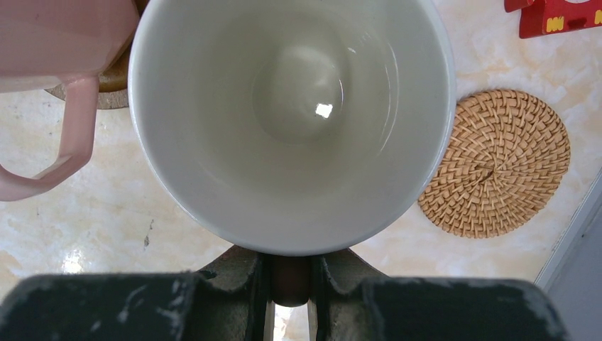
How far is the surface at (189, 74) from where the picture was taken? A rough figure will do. It's about 4 inches away.
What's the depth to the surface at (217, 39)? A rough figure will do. Looks like 4 inches.
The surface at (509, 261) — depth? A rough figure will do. The depth is 9 inches.
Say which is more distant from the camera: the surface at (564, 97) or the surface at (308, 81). The surface at (564, 97).
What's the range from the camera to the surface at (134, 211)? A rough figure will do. About 8 inches from the camera.
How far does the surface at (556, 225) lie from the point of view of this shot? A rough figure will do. 8 inches, roughly.
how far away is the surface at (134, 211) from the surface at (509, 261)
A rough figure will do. It's about 11 inches.
